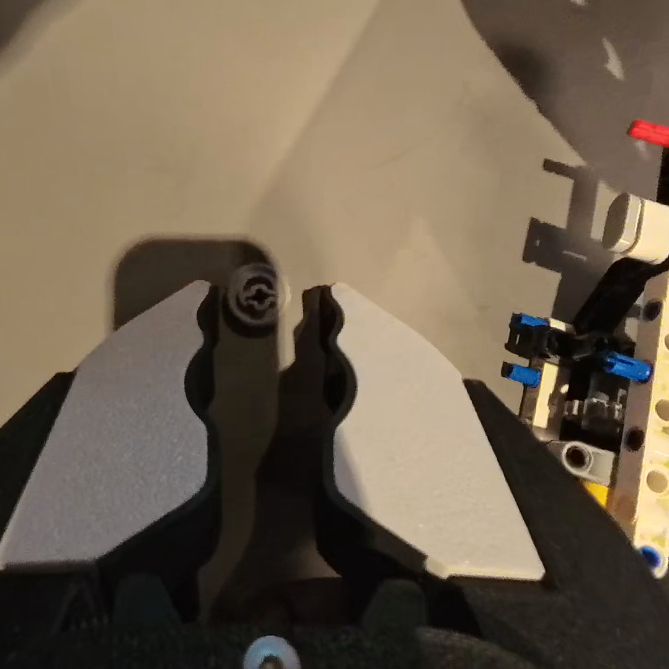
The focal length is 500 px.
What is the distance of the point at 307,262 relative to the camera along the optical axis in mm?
153

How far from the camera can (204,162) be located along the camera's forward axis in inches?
5.97

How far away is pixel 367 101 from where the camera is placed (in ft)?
0.551

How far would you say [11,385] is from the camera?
128 millimetres

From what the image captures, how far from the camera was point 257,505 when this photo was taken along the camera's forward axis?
138 mm

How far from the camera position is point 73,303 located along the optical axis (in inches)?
5.33

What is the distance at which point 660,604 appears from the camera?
67 mm

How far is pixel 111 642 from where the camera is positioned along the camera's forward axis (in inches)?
1.96

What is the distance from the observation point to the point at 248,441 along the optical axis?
5.51 inches
